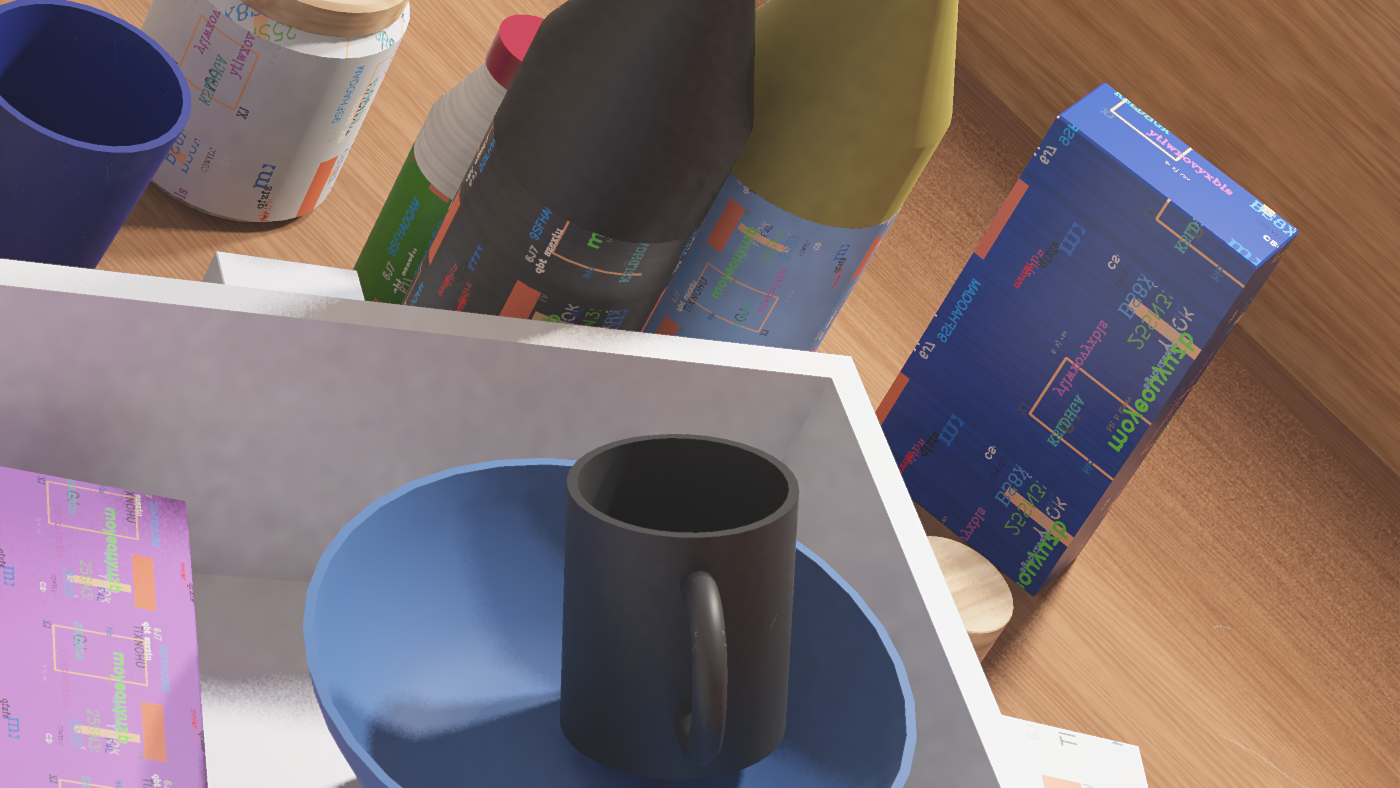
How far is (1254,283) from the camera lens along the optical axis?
1352 mm

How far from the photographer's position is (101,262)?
4.439ft

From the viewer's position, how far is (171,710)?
3.635 ft

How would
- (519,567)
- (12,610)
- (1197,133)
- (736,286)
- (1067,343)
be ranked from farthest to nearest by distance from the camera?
(1197,133)
(1067,343)
(736,286)
(519,567)
(12,610)

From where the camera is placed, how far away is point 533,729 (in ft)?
3.81

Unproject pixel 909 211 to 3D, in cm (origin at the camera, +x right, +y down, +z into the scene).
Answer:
(8.6, -7.5, 158.2)

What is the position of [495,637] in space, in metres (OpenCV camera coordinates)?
(-0.063, 0.075, 1.181)

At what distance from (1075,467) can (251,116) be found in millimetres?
322

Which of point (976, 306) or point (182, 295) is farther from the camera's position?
point (976, 306)

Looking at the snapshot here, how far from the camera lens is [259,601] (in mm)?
1260

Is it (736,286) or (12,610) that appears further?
(736,286)

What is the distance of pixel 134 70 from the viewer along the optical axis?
51.41 inches

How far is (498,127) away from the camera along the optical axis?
4.064ft

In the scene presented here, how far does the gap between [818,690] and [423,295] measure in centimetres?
20.6

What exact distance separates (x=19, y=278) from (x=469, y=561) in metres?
0.16

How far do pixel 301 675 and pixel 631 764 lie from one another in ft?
0.52

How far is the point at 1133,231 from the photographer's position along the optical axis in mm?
1350
